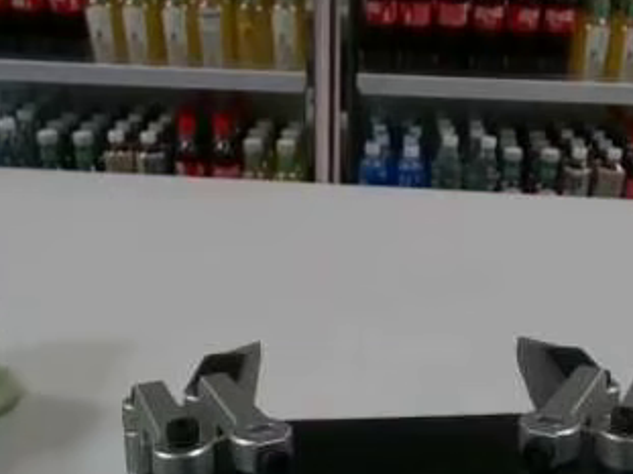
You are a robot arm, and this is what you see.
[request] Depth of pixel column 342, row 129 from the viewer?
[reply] 1329 millimeters, roughly.
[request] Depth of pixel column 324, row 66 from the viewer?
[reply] 1251 millimeters, roughly.
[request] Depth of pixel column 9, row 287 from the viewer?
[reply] 453 millimeters, roughly.
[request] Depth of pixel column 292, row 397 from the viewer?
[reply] 349 millimeters, roughly.
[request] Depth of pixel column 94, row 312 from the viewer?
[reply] 426 millimeters, roughly.
